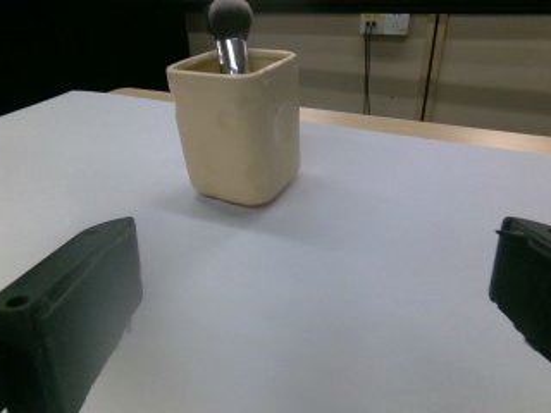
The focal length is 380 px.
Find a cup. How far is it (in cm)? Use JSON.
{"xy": [236, 124], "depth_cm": 26.3}
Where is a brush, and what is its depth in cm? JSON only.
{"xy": [229, 30], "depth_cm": 30.2}
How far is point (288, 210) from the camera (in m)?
0.303
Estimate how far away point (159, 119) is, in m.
0.497
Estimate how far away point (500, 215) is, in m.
0.280
